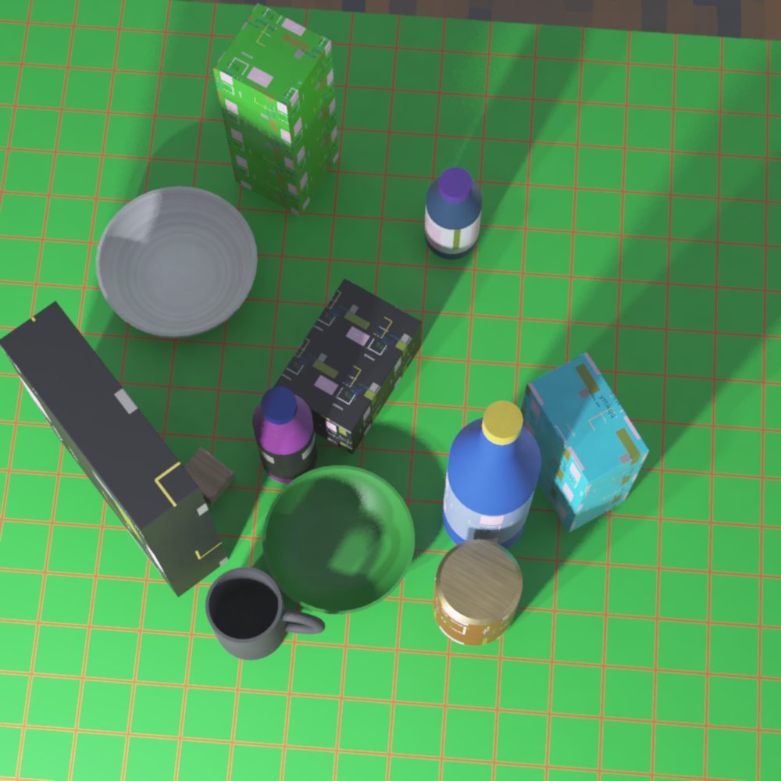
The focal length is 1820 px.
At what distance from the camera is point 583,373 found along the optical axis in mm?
1527

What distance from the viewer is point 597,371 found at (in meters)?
1.528

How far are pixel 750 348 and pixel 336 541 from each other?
43.2 cm

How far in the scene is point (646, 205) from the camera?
69.44 inches

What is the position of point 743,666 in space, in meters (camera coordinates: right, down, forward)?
(0.315, 0.247, 1.626)

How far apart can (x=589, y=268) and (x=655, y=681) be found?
0.399 meters

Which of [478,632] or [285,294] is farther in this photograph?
[285,294]

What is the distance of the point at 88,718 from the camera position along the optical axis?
161.3cm

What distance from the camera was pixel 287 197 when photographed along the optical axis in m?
1.734

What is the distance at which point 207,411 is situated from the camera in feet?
5.578

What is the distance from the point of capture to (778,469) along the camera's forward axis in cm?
168.2

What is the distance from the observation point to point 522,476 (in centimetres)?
146.5

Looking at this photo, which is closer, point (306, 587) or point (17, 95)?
point (306, 587)

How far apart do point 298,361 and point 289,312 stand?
10.4 cm

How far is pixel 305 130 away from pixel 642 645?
0.552m

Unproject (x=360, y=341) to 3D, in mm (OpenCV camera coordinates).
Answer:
(-27, -44, 1645)

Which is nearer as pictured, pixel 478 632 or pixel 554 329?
pixel 478 632
